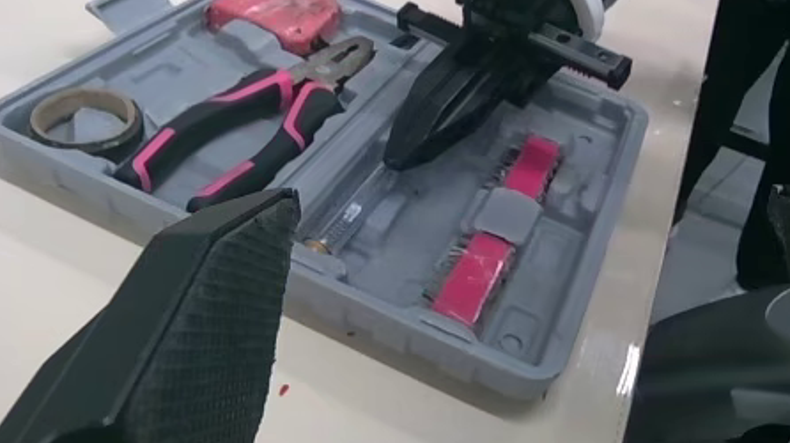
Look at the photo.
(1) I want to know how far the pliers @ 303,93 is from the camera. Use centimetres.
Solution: Approximately 31.8 cm.
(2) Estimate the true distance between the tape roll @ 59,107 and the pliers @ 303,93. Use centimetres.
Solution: Approximately 9.9 cm.
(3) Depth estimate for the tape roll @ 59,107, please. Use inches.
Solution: Approximately 11.2 in.
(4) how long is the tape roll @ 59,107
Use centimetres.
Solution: Approximately 4.3 cm.
